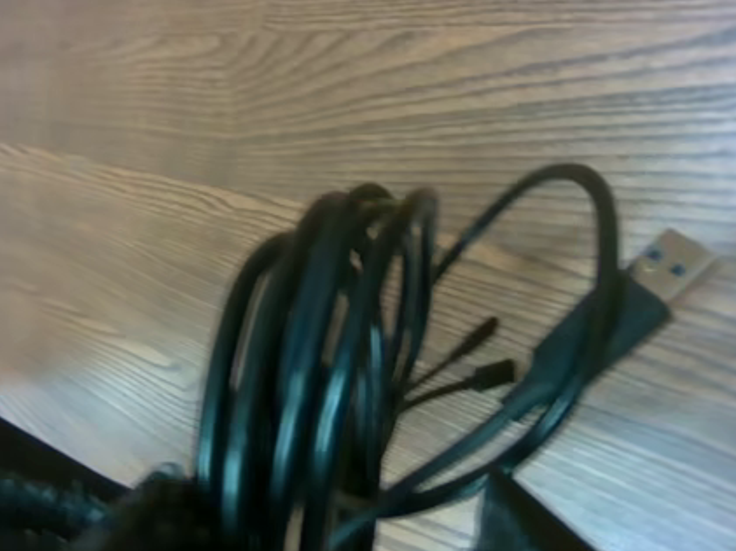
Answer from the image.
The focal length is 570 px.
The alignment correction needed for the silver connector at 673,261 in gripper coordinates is 15.7 centimeters right and 3.0 centimeters down.
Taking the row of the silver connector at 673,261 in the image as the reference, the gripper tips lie below it.
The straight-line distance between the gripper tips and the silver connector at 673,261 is 24.2 centimeters.
